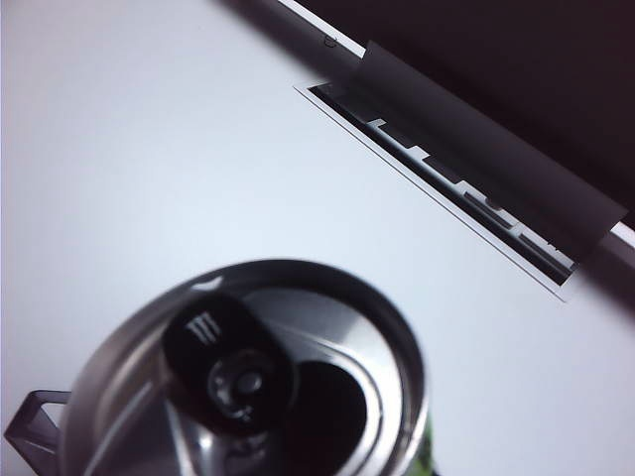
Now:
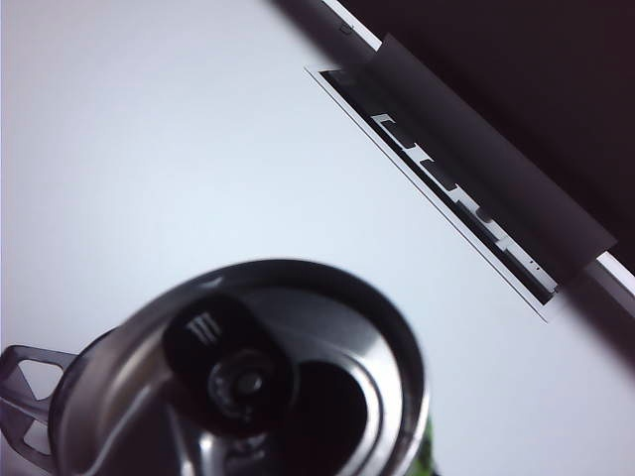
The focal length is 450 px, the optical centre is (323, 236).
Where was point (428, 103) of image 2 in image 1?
[419, 102]
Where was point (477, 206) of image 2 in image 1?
[484, 197]
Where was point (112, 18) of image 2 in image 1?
[104, 69]
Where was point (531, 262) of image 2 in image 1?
[543, 244]
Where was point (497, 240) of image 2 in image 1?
[510, 227]
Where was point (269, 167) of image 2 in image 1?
[268, 187]
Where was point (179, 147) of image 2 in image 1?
[179, 181]
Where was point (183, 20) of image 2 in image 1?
[171, 60]
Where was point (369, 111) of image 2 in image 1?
[362, 118]
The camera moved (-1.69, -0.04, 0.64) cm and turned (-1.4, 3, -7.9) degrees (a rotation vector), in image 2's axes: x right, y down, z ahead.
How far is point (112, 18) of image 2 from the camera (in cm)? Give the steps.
In image 1: (104, 69)
Lens distortion: small
With the camera's turn undone = (104, 69) rotated by (1.4, -3, 7.9) degrees = (99, 20)
Disparity in x = 99 - 112 = -13 px
Pixels from centre = 99 - 323 = -224 px
Depth = (focal length * move right - pixels from centre * move ahead) / disparity = (450 * (-1.69) - (-224) * 0.64) / (-13) = (-760.5 - (-143.36)) / (-13) = -617.14 / (-13) = 47.5 cm
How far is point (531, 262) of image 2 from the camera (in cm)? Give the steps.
In image 1: (543, 244)
Lens distortion: small
With the camera's turn undone = (543, 244) rotated by (1.4, -3, 7.9) degrees = (512, 261)
Disparity in x = 512 - 531 = -19 px
Pixels from centre = 512 - 323 = 189 px
Depth = (focal length * move right - pixels from centre * move ahead) / disparity = (450 * (-1.69) - 189 * 0.64) / (-19) = (-760.5 - 120.96) / (-19) = -881.46 / (-19) = 46.4 cm
